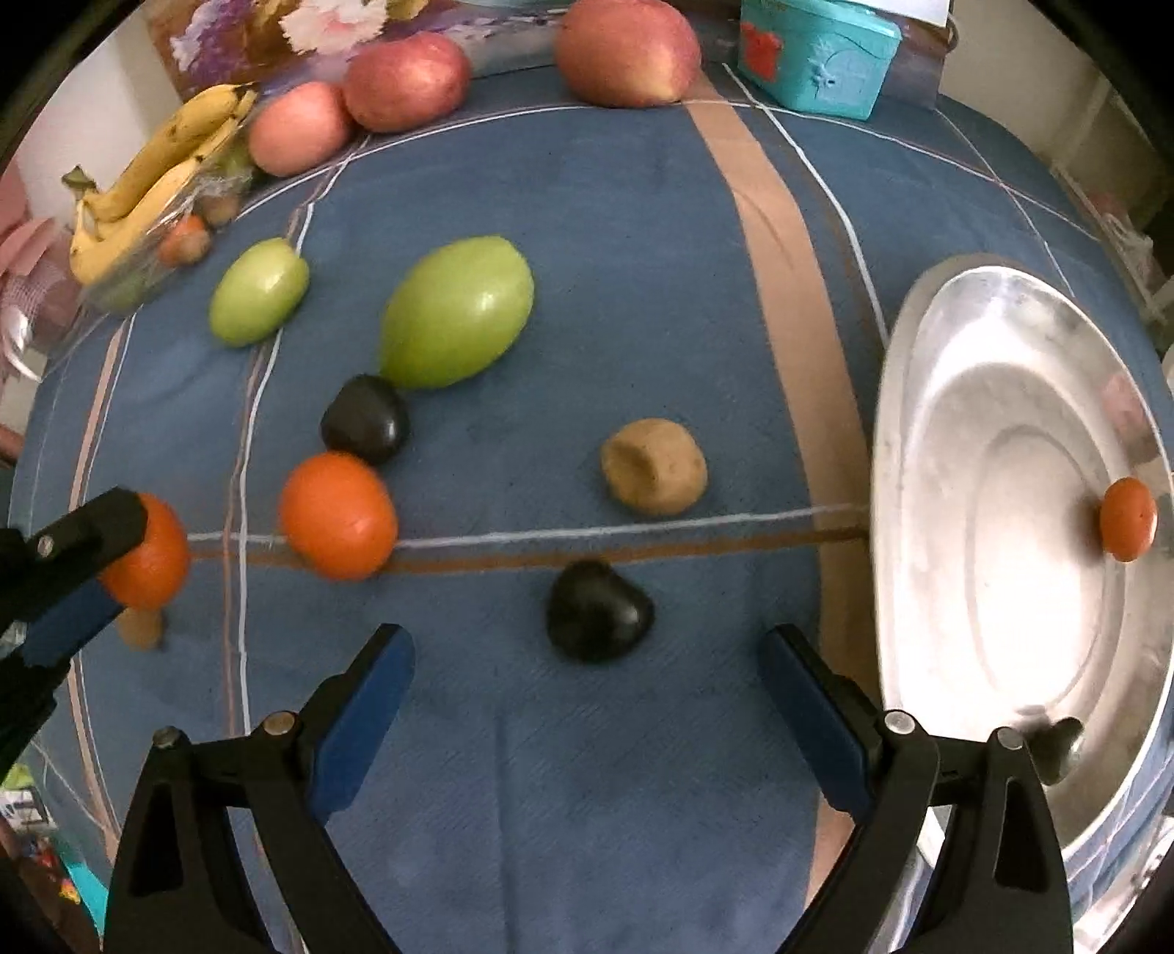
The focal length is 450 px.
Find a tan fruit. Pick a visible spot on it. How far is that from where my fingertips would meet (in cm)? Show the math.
Where the fingertips would meet: at (588, 629), depth ≈ 12.9 cm
Tan fruit: at (654, 467), depth ≈ 10.6 cm
Ahead = object depth - fingertip depth = 10.6 - 12.9 = -2.3 cm
Right of the fingertips ≈ 1.5 cm
Down from the fingertips ≈ -4.5 cm
Distance = sqrt(ahead^2 + right^2 + down^2) = sqrt((-2.3)^2 + 1.5^2 + (-4.5)^2) = 5.3 cm
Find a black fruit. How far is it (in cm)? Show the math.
Position in the image: (599, 611)
Edges: (552, 583), (635, 647)
Size in the image = sqrt((635 - 552)^2 + (647 - 583)^2) = 105 px
Physical size ≈ 2.6 cm
Distance = focal length * physical size / size in the image = 450 * 2.6 / 105 = 11.1 cm
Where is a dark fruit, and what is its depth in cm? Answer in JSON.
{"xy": [365, 419], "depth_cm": 12.0}
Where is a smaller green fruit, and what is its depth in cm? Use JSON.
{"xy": [257, 290], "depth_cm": 13.2}
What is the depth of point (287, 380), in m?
0.147
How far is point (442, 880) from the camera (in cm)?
10.3
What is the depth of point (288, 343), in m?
0.152
